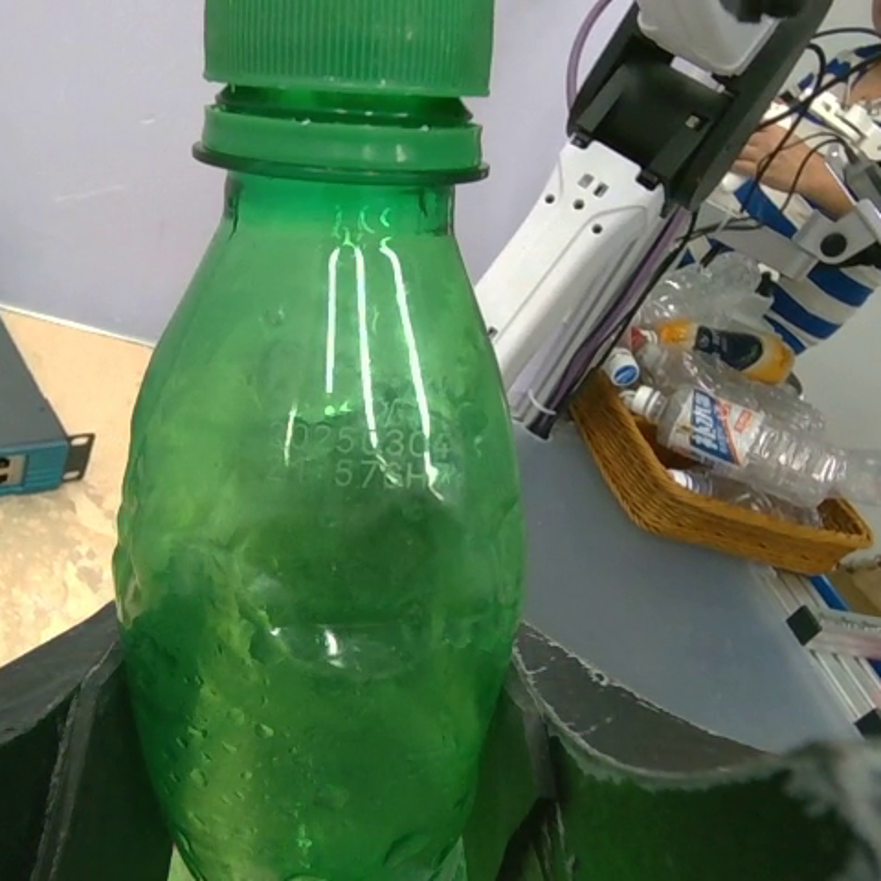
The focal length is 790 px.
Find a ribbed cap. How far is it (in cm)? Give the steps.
Position in the image: (401, 46)
Edge pixels: (206, 48), (490, 48)
Apparent span = 490 − 206 = 284 px
Real span ≈ 2.8 cm
Distance = focal length × real span / apparent span = 790 × 2.8 / 284 = 7.8 cm
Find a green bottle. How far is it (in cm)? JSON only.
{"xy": [318, 549], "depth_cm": 8.2}
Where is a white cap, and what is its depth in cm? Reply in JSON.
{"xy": [621, 362], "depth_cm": 83.2}
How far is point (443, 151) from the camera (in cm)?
7.8
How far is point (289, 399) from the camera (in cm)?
8.1
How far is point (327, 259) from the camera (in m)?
0.08
